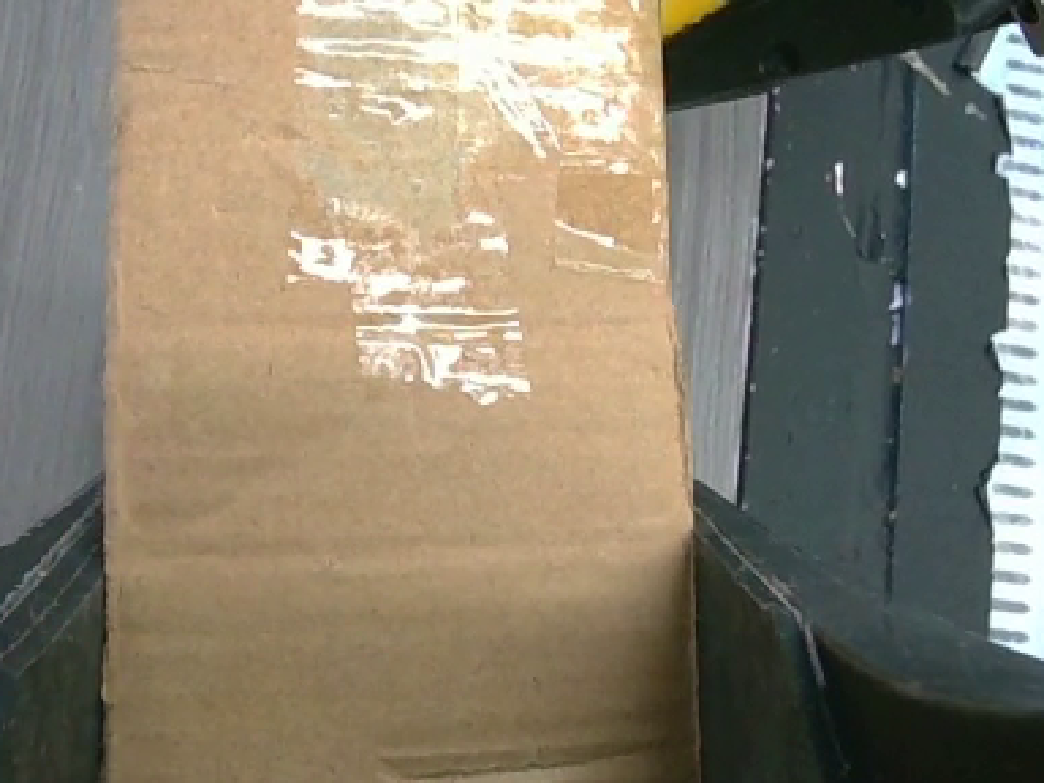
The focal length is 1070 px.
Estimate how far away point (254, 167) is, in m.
0.108
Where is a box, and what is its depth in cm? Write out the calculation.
Pixel: (406, 716)
Opposite edges: (110, 406), (681, 406)
Size in the image = 681 − 110 = 571 px
Actual size ≈ 5.7 cm
Distance = focal length × actual size ÷ size in the image = 1070 × 5.7 ÷ 571 = 10.7 cm
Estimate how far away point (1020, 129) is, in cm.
43.5
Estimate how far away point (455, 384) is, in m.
0.107
